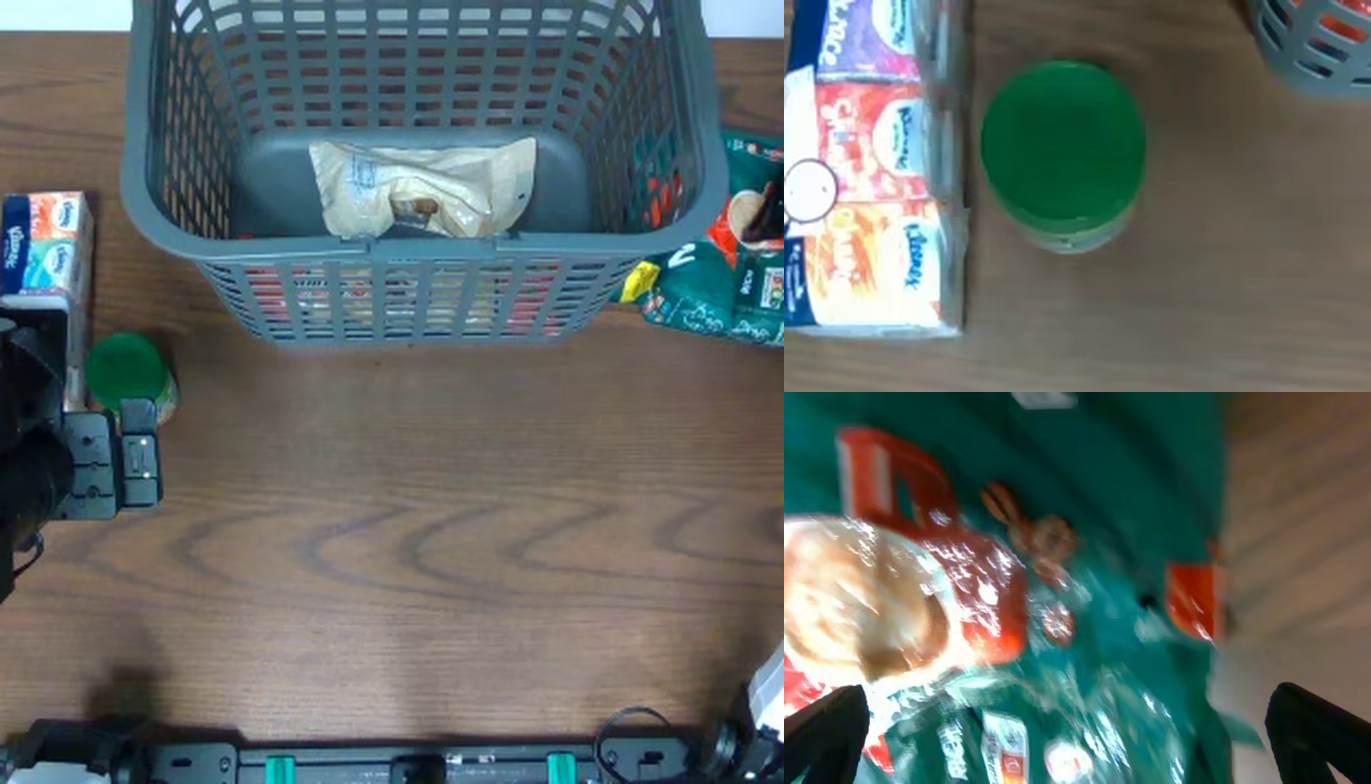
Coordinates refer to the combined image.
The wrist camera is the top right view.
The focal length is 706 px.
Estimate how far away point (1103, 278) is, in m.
0.353
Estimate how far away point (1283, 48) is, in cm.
32.6
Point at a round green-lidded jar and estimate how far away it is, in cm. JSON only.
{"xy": [1064, 152], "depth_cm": 27.6}
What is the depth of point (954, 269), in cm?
32.1
